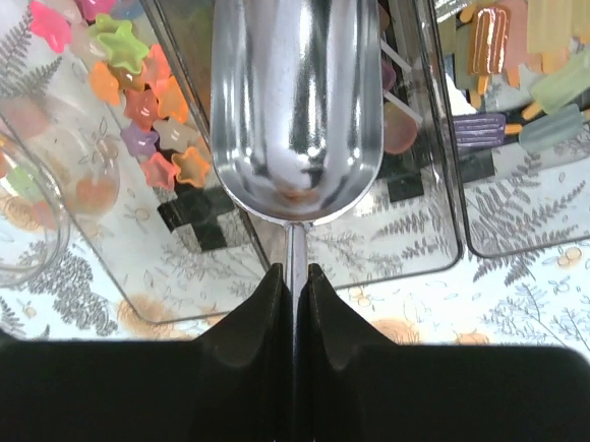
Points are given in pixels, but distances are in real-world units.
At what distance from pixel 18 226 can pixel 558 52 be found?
31.7 centimetres

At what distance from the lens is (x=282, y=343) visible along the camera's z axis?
0.302ft

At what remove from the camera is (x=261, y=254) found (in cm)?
24.7

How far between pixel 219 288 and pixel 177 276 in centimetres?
2.9

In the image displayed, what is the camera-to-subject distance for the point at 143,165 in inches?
8.82

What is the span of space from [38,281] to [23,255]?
0.075ft

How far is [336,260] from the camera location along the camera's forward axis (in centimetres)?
24.2

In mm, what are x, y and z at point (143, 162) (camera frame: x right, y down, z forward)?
(-84, -33, 223)

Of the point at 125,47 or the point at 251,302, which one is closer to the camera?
the point at 251,302

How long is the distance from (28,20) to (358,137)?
182 mm

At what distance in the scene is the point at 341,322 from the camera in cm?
8.9

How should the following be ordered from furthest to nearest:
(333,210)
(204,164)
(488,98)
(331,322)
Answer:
(204,164) > (488,98) > (333,210) > (331,322)

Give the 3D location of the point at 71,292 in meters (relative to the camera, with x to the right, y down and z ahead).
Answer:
(-0.159, 0.051, 0.285)

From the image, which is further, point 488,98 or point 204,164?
point 204,164

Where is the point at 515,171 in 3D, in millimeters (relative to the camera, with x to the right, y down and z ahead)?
(112, -25, 201)

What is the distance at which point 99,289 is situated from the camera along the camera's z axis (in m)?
0.280

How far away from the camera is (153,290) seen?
27.4 cm

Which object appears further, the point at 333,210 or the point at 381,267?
the point at 381,267

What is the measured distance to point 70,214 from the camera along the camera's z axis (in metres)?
0.251

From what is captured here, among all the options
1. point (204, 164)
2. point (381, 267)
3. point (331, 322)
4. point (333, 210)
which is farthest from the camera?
point (381, 267)

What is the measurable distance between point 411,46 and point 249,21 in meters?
0.091

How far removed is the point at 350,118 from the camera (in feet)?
0.391

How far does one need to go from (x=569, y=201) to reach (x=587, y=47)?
78 mm
